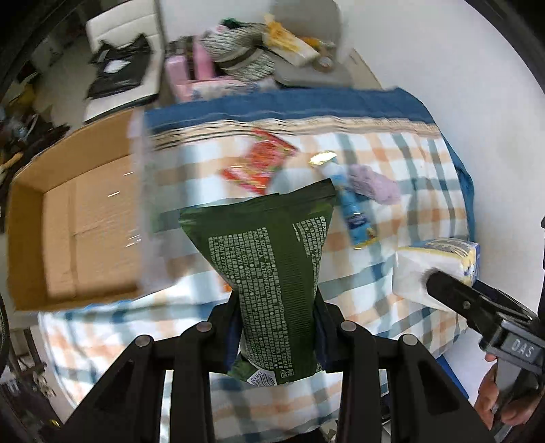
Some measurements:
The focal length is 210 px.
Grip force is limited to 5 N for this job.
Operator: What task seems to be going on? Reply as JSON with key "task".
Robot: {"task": "picking up packets, perhaps to put in a box"}
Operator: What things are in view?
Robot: green pouch, red packet, blue and white packet, open box, checked cloth
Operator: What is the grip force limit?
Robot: 5 N
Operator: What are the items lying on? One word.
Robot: cloth
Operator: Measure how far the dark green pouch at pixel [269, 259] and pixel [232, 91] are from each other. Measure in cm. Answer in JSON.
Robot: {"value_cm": 100.5}
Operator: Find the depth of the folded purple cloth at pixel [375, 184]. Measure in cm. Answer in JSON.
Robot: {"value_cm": 30.4}
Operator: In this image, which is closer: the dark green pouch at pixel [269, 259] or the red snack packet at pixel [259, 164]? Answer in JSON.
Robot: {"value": "dark green pouch"}
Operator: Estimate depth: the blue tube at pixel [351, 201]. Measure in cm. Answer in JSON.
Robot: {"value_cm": 31.6}
